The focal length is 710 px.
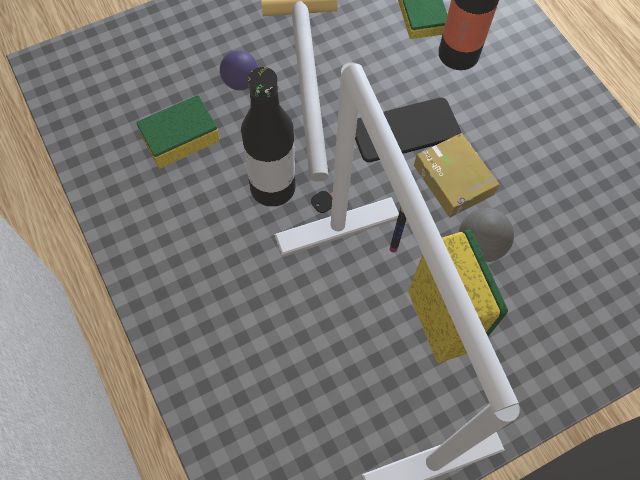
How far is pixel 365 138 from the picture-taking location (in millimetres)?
961

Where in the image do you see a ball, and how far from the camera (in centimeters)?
(237,69), 95.4 centimeters

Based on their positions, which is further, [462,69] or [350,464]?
[462,69]

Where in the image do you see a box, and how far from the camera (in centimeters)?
[456, 175], 91.5 centimeters

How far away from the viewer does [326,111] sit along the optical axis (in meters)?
0.987

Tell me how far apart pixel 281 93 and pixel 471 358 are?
0.589 metres

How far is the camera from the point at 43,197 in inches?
69.75

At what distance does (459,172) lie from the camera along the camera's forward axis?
91.7cm

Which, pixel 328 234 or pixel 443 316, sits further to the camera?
pixel 328 234

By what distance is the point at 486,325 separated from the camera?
55.7 cm

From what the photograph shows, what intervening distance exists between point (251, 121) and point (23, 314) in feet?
1.983

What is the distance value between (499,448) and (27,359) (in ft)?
2.230

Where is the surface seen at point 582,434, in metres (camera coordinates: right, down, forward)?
(0.575, 0.426, 1.557)

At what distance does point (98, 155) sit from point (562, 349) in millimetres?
645

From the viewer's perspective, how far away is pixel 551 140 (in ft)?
3.196

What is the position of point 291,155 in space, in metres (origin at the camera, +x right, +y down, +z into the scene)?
(-0.034, -0.100, 0.840)

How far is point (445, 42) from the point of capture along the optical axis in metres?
0.991

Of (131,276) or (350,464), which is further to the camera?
(131,276)

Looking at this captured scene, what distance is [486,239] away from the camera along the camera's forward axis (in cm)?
84.5
